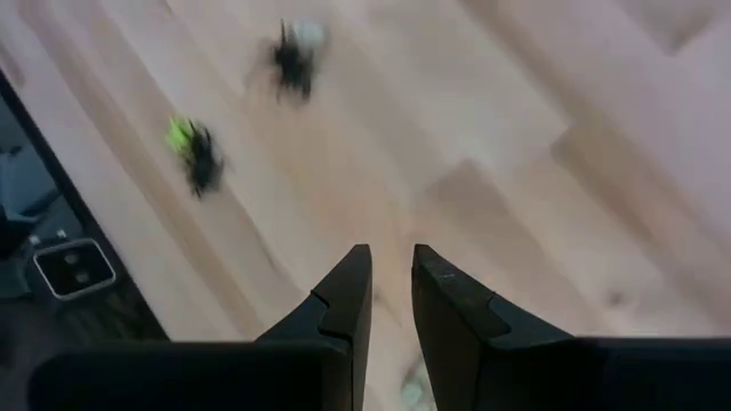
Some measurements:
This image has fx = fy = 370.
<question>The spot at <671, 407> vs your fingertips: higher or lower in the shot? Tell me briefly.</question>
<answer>The spot at <671, 407> is lower in the shot.</answer>
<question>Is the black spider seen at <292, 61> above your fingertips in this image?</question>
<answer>Yes.</answer>
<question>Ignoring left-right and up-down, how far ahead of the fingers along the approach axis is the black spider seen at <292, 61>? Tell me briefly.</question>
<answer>13.3 centimeters in the pointing direction.</answer>
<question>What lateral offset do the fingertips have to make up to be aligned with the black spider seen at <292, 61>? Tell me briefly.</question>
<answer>Roughly 5.1 centimeters to the left.</answer>
